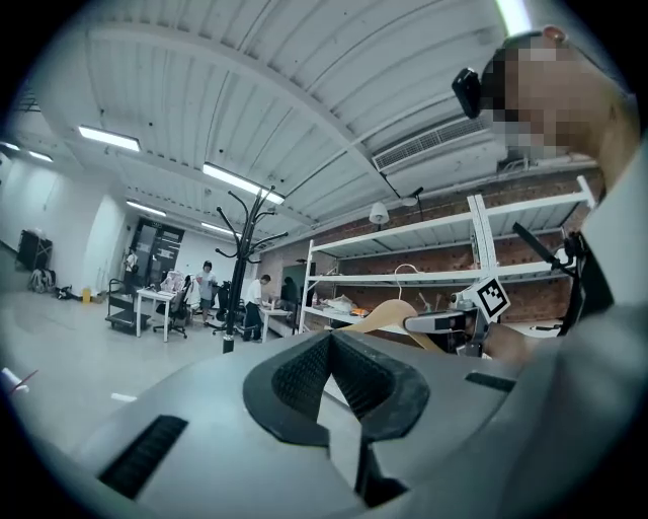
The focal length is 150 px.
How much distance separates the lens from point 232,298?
2.011 feet

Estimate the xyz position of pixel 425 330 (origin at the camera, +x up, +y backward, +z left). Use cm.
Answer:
(-12.1, -21.3, -16.3)

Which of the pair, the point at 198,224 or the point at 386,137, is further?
the point at 198,224

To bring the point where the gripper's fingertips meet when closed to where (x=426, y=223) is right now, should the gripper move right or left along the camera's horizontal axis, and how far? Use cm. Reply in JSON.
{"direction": "right", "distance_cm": 84.4}

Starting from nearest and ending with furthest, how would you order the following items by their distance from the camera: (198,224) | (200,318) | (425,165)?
(425,165) → (200,318) → (198,224)

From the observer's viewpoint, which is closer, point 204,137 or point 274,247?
point 204,137

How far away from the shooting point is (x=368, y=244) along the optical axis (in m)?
1.755

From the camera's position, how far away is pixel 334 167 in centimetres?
191.8

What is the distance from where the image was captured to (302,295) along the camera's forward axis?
2.616 metres

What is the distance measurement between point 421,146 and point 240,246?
1.717 meters

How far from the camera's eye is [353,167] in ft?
6.140

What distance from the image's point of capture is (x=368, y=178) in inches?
79.81

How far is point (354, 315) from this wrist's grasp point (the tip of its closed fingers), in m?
1.643

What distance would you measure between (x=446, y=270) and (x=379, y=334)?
1072 millimetres

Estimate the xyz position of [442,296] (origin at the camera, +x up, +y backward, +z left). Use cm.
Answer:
(-41.0, -137.3, -123.3)

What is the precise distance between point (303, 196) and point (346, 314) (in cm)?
213.2

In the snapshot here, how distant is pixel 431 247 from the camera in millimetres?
1547

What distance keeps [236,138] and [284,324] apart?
3.563 meters

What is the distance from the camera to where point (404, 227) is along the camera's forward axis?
4.249 ft

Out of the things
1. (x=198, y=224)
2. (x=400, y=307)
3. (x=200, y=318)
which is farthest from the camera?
(x=198, y=224)

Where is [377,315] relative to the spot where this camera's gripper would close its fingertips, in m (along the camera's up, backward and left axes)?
(-0.049, -0.144, -0.081)

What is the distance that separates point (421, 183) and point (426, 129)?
2.038 ft

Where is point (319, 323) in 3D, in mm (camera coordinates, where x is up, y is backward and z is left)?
(-1181, -2609, 130)

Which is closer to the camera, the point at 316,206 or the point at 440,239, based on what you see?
the point at 440,239

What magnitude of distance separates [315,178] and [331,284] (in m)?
1.718

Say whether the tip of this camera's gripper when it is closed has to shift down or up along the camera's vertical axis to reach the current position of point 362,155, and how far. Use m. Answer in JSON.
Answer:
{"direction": "up", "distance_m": 1.151}

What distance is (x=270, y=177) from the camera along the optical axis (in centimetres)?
219.0
